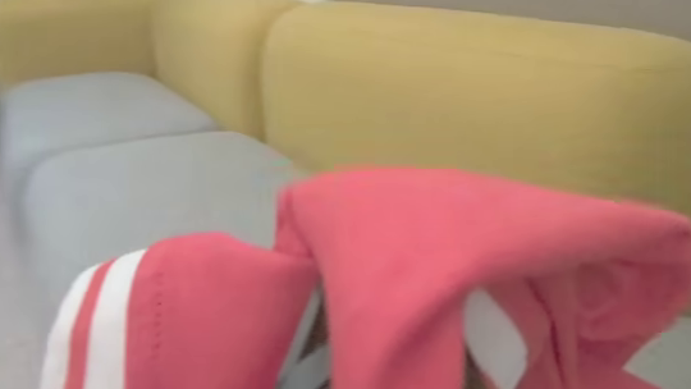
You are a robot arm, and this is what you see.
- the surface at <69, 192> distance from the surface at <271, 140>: 1.9 feet
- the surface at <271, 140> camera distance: 5.7 feet
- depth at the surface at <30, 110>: 7.0 feet
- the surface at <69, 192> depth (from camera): 4.3 feet
